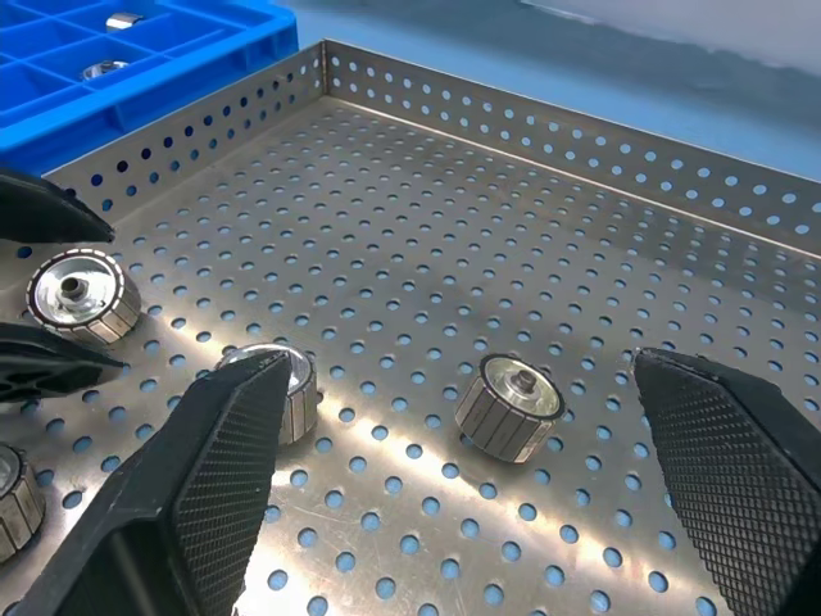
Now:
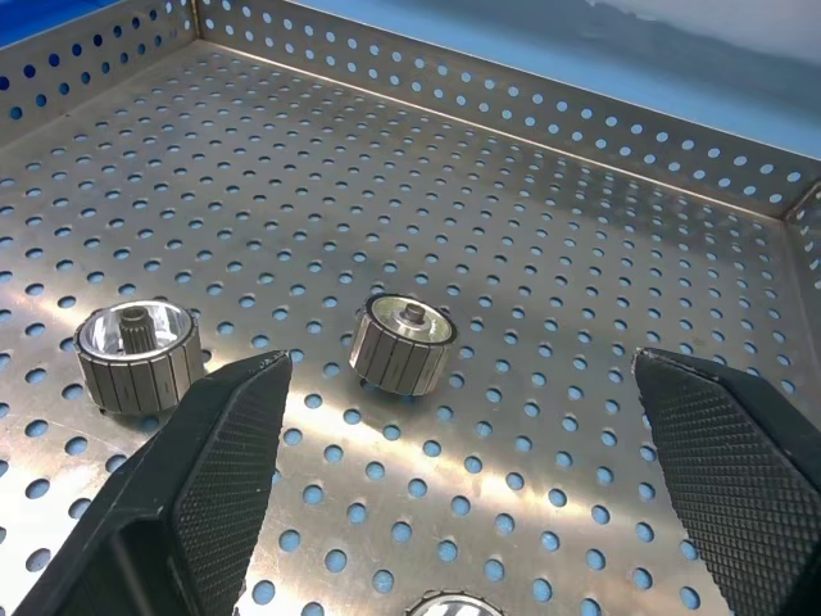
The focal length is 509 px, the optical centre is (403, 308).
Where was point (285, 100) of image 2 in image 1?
[400, 153]
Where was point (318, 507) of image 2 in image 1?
[414, 558]
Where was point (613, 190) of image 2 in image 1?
[730, 252]
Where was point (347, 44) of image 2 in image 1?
[461, 101]
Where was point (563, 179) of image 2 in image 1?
[675, 237]
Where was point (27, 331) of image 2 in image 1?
[171, 361]
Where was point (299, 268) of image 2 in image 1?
[407, 318]
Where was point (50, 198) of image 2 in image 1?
[195, 240]
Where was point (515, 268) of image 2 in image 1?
[620, 331]
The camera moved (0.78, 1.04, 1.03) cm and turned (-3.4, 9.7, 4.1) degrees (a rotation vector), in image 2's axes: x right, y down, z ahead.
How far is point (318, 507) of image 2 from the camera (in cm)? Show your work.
Match in image 1: (414, 558)
Lens distortion: small
With the camera's turn undone = (414, 558) rotated by (3.4, -9.7, -4.1) degrees = (345, 525)
Shift in x = 345 - 318 = 27 px
Pixels from centre = 345 - 403 = -58 px
Depth = (focal length * move right - pixels from centre * move ahead) / shift = (509 * 0.78 - (-58) * 1.03) / 27 = (397.02 - (-59.74)) / 27 = 456.76 / 27 = 16.9 cm
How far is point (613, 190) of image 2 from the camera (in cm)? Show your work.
Match in image 1: (730, 252)
Lens distortion: small
With the camera's turn undone = (730, 252) rotated by (3.4, -9.7, -4.1) degrees = (616, 209)
Shift in y = 209 - 190 = 19 px
Pixels from centre = 209 - 308 = -99 px
Depth = (focal length * move down - pixels from centre * move ahead) / shift = (509 * 1.04 - (-99) * 1.03) / 19 = (529.36 - (-101.97)) / 19 = 631.33 / 19 = 33.2 cm
